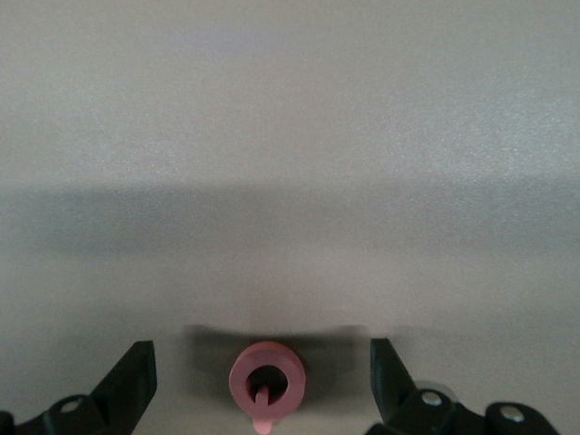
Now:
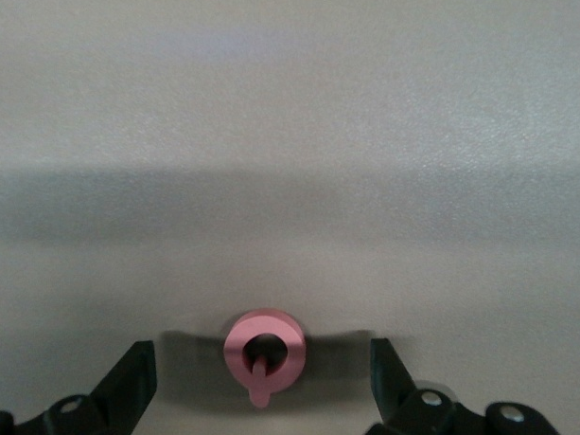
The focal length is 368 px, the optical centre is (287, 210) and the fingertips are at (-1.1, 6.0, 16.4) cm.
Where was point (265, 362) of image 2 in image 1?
[267, 391]
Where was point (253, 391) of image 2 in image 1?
[255, 420]
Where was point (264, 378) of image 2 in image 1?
[266, 407]
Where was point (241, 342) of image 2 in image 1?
[245, 372]
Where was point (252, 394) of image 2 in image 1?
[255, 422]
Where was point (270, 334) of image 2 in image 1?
[271, 366]
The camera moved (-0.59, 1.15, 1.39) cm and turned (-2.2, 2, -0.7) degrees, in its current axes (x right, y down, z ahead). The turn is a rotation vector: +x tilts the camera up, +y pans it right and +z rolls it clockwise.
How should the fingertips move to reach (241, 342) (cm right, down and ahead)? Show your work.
Match in image 1: (245, 372)
Lens distortion: small, but the point shifts too little to triangulate reliably
Depth ≈ 14.4 cm
Right of the camera = (x - centre x) * depth / focal length = (241 - 287) * 14.4 / 368 = -1.8 cm
Down from the camera = (y - centre y) * depth / focal length = (342 - 210) * 14.4 / 368 = 5.2 cm
From the fingertips = (right, down, depth) - fingertips = (-1.8, 5.2, 14.4) - (-1.1, 6.0, 16.4) = (-0.7, -0.8, -2.0) cm
Would the fingertips close on that exact spot? maybe
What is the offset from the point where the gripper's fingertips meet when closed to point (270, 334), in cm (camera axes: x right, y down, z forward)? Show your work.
Match in image 1: (271, 366)
Lens distortion: small
Without the rotation = (271, 366) rotated by (2.2, -2, 0.7) degrees = (257, 350)
Shift in y = 350 - 334 = 16 px
Pixels from centre = 350 - 210 = 140 px
Depth = (focal length * move down - pixels from centre * move ahead) / shift = (368 * 1.15 - 140 * 1.39) / 16 = (423.2 - 194.6) / 16 = 228.6 / 16 = 14.3 cm
Right of the camera = (x - centre x) * depth / focal length = (270 - 287) * 14.3 / 368 = -0.7 cm
Down from the camera = (y - centre y) * depth / focal length = (334 - 210) * 14.3 / 368 = 4.8 cm
From the fingertips = (right, down, depth) - fingertips = (-0.7, 4.8, 14.3) - (-1.1, 6.0, 16.4) = (0.4, -1.2, -2.1) cm
Would the fingertips close on that exact spot? maybe
